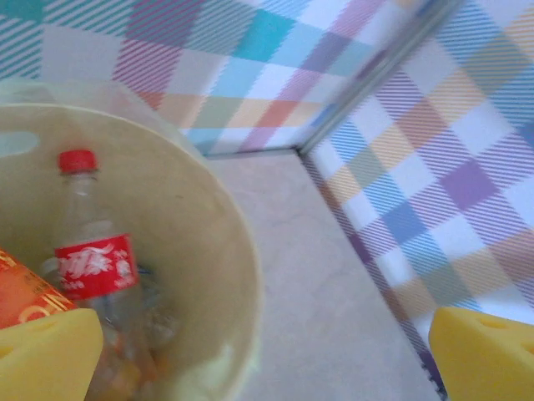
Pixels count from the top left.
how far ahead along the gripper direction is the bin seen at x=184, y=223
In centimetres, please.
Looks like 23.7 centimetres.
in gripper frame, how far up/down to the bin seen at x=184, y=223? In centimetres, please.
Move 10.2 centimetres down.
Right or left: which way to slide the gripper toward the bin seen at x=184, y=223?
Should be left.
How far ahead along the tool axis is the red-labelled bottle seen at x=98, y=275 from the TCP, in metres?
0.145 metres along the approach axis.
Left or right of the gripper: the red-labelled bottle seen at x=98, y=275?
Looks like left.
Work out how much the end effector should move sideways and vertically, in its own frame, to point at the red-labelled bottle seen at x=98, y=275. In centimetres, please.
Shift 13.4 centimetres left and 9.9 centimetres down.
